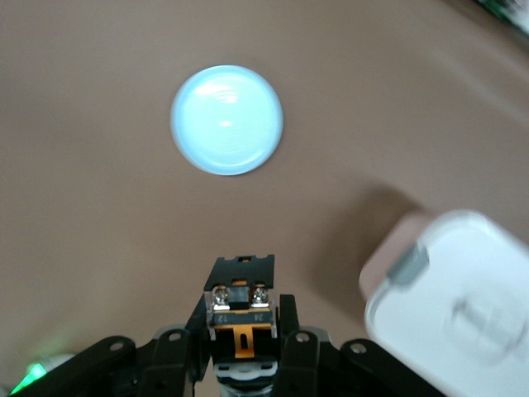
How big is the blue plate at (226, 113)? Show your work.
True span ≈ 19.7 cm
Edge pixels: (170, 120), (282, 120)
Span in pixels = 282 − 170 = 112 px
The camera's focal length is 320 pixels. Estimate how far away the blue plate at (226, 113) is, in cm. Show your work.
Distance from the camera = focal length × true span ÷ span in pixels = 320 × 19.7 ÷ 112 = 56.3 cm
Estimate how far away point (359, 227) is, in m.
0.609
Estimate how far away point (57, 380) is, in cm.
9.4
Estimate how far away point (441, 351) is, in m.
0.488
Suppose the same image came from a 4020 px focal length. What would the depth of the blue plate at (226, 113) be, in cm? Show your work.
Distance from the camera = focal length × true span ÷ span in pixels = 4020 × 19.7 ÷ 112 = 707.1 cm
